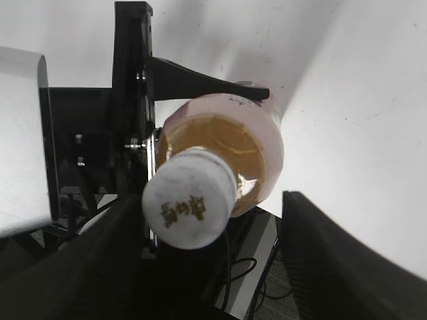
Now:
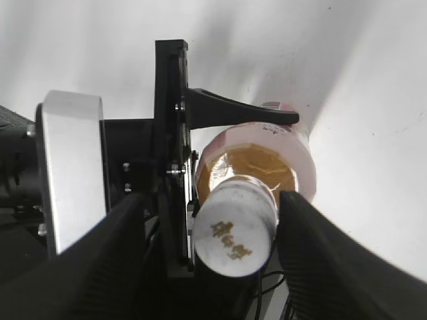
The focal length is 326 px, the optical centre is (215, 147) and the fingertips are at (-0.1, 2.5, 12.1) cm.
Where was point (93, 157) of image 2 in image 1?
[31, 121]
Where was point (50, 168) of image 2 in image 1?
out of view
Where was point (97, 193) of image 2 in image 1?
[36, 162]
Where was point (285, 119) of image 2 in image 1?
[255, 94]
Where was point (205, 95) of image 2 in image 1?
[168, 64]
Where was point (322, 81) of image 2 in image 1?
[297, 62]
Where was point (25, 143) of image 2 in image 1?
out of view
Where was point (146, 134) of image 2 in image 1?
[102, 104]
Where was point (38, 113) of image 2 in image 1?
out of view
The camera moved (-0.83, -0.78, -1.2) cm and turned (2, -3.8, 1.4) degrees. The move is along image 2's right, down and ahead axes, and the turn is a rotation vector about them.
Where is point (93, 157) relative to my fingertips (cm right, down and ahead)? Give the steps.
In image 1: (31, 121)
Lens distortion: small
Without the rotation = (31, 121) rotated by (-2, 3.8, -1.4) degrees = (58, 137)
Parallax in x = 58 - 93 = -35 px
Pixels from centre = 58 - 215 = -157 px
Depth = (focal length * move right - pixels from centre * move ahead) / parallax = (326 * (-0.83) - (-157) * (-1.2)) / (-35) = (-270.58 - 188.4) / (-35) = -458.98 / (-35) = 13.1 cm
Right of the camera = (x - centre x) * depth / focal length = (93 - 215) * 13.1 / 326 = -4.9 cm
Down from the camera = (y - centre y) * depth / focal length = (157 - 147) * 13.1 / 326 = 0.4 cm
From the fingertips = (right, down, depth) - fingertips = (-4.9, 0.4, 13.1) - (-0.1, 2.5, 12.1) = (-4.8, -2.1, 1.0) cm
Between the fingers? no
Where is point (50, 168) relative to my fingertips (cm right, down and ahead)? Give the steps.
In image 1: out of view, so can't triangulate
Depth by eye ≈ 13.3 cm
Right of the camera = (x - centre x) * depth / focal length = (50 - 215) * 13.3 / 326 = -6.7 cm
Down from the camera = (y - centre y) * depth / focal length = (168 - 147) * 13.3 / 326 = 0.9 cm
From the fingertips = (right, down, depth) - fingertips = (-6.7, 0.9, 13.3) - (-0.1, 2.5, 12.1) = (-6.6, -1.6, 1.2) cm
Between the fingers? no
